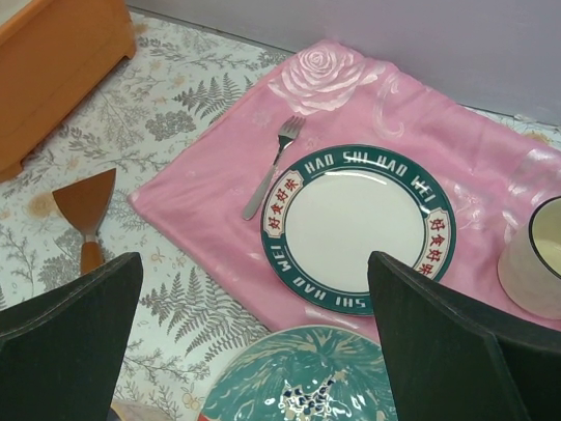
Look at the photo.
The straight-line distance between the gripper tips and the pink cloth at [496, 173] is 40 cm.
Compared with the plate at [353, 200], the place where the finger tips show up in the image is lower.
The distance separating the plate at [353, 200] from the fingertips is 33 cm.
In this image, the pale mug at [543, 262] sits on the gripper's right.
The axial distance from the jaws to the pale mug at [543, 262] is 9 cm.
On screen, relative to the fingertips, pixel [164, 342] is lower.
